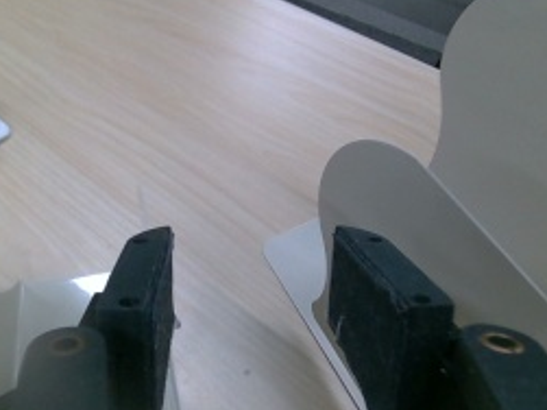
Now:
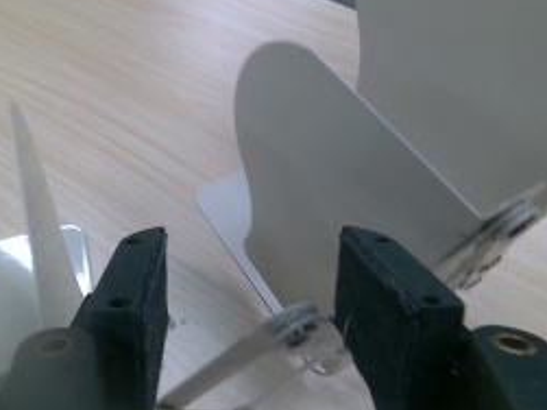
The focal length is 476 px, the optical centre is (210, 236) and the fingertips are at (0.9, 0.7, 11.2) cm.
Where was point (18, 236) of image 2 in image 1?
[92, 275]
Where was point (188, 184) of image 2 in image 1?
[256, 233]
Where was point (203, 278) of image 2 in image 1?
[268, 330]
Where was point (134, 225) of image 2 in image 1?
[205, 273]
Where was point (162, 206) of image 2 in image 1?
[230, 254]
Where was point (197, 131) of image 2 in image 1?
[266, 181]
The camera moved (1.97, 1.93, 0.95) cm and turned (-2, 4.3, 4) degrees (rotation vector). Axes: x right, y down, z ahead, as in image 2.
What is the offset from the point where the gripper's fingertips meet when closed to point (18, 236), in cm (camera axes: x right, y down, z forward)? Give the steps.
In image 1: (92, 275)
Lens distortion: small
With the camera's turn undone = (92, 275) rotated by (2, -4.3, -4) degrees = (56, 269)
Shift in x = 56 - 18 = 38 px
Pixels from centre = 56 - 210 = -154 px
Depth = (focal length * move right - pixels from centre * move ahead) / shift = (476 * 1.97 - (-154) * 0.95) / 38 = (937.72 - (-146.3)) / 38 = 1084.02 / 38 = 28.5 cm
Right of the camera = (x - centre x) * depth / focal length = (18 - 210) * 28.5 / 476 = -11.5 cm
Down from the camera = (y - centre y) * depth / focal length = (236 - 236) * 28.5 / 476 = 0.0 cm
Offset = (right, down, depth) - fingertips = (-11.5, 0.0, 28.5) - (0.9, 0.7, 11.2) = (-12.4, -0.7, 17.3) cm
Between the fingers? no
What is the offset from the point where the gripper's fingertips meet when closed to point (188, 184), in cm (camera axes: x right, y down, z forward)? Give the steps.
In image 1: (256, 233)
Lens distortion: small
With the camera's turn undone = (256, 233) rotated by (2, -4.3, -4) degrees = (219, 214)
Shift in x = 219 - 188 = 31 px
Pixels from centre = 219 - 210 = 9 px
Depth = (focal length * move right - pixels from centre * move ahead) / shift = (476 * 1.97 - 9 * 0.95) / 31 = (937.72 - 8.55) / 31 = 929.17 / 31 = 30.0 cm
Right of the camera = (x - centre x) * depth / focal length = (188 - 210) * 30.0 / 476 = -1.4 cm
Down from the camera = (y - centre y) * depth / focal length = (184 - 236) * 30.0 / 476 = -3.3 cm
Offset = (right, down, depth) - fingertips = (-1.4, -3.3, 30.0) - (0.9, 0.7, 11.2) = (-2.3, -4.0, 18.8) cm
Between the fingers? no
